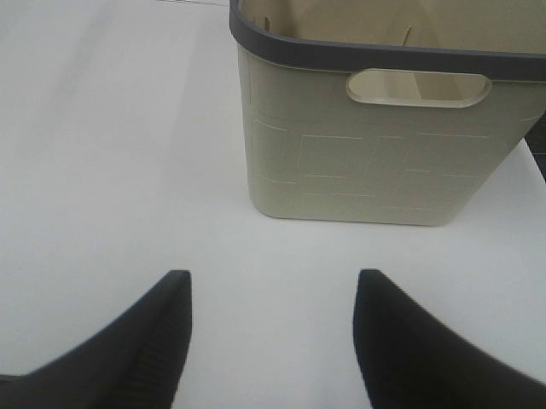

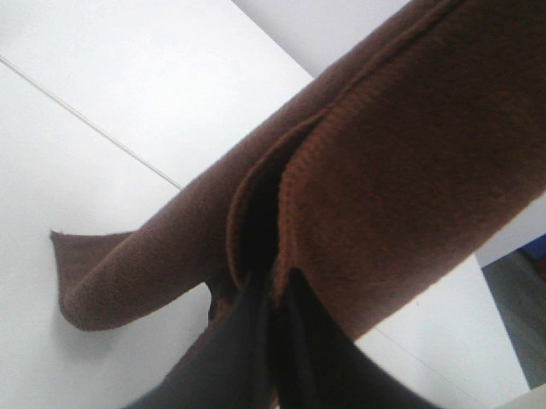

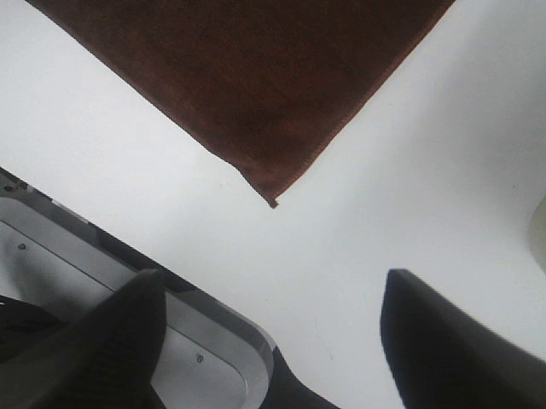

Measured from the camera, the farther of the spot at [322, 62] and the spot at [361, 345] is the spot at [361, 345].
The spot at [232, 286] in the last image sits 13 in from the camera.
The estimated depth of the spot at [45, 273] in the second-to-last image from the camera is 10 in.
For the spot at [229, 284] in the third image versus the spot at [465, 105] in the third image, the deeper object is the spot at [229, 284] in the third image.
